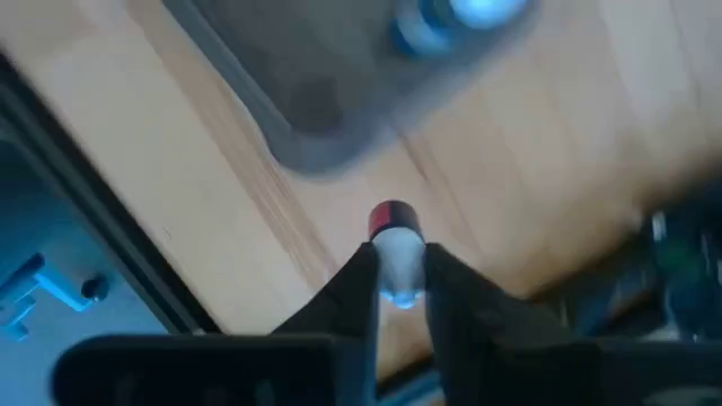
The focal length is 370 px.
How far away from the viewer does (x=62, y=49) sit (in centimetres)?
20.3

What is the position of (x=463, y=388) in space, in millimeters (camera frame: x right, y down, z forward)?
(20, 37, 72)

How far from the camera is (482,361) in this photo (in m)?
0.062

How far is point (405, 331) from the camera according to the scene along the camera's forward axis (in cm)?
27.0

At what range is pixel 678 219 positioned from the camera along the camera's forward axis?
26.2 centimetres

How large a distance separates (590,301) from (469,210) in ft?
0.337

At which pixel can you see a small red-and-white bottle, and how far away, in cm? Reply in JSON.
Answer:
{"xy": [395, 241], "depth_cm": 9.8}

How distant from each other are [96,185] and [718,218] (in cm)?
40.8

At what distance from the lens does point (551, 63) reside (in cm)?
23.8

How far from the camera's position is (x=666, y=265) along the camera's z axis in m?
0.257

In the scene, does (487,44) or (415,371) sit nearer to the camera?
(487,44)

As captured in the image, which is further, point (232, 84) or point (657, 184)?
point (657, 184)

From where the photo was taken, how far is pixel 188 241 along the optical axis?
9.35 inches

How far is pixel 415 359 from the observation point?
0.902ft

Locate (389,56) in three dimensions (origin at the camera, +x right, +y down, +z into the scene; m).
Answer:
(0.019, -0.090, 0.225)

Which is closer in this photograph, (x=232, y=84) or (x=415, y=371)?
(x=232, y=84)

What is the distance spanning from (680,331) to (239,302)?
0.325 m

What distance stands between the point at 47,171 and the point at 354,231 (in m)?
0.188
